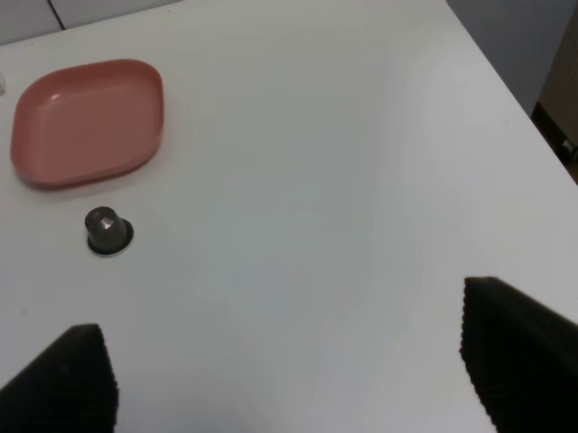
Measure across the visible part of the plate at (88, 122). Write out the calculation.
Actual span ~ 13.2 cm
Opposite edges: (12, 138), (163, 109)
Span in pixels = sqrt((163 - 12)**2 + (138 - 109)**2) = 154 px
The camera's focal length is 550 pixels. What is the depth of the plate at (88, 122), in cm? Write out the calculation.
Distance = focal length * actual span / span in pixels = 550 * 13.2 / 154 = 47.1 cm
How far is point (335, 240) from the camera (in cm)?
42.3
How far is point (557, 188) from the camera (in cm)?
45.3
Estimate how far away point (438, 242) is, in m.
0.420
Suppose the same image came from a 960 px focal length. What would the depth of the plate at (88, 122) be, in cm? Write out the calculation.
Distance = focal length * actual span / span in pixels = 960 * 13.2 / 154 = 82.3 cm
